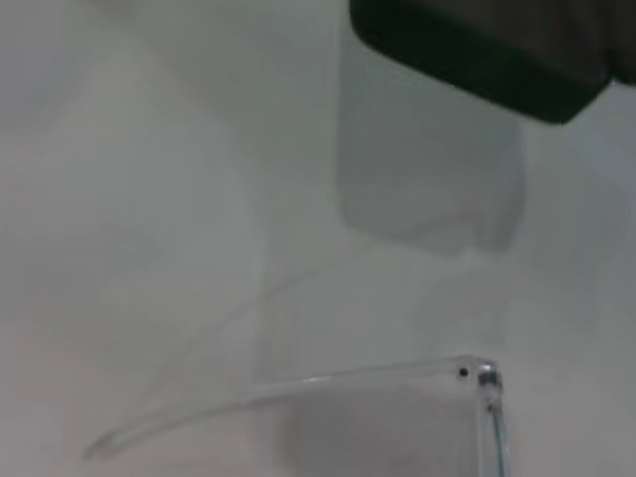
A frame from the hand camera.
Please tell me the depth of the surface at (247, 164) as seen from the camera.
0.310 m.
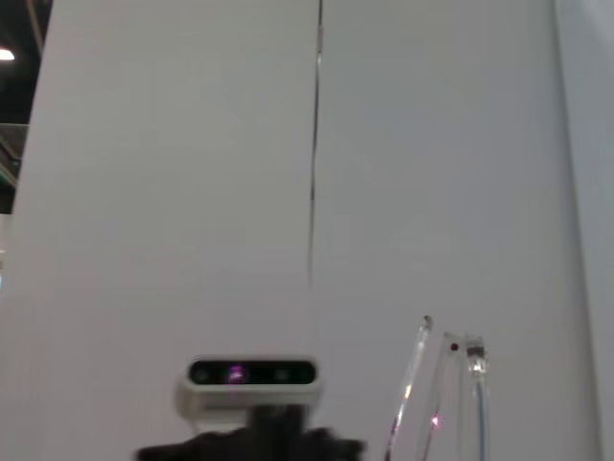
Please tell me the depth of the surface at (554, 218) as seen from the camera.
0.782 m.
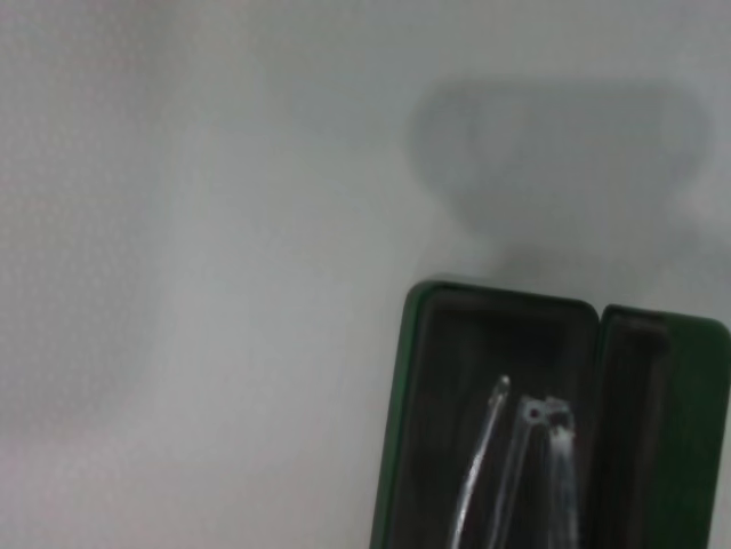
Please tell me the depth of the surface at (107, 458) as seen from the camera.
0.223 m.
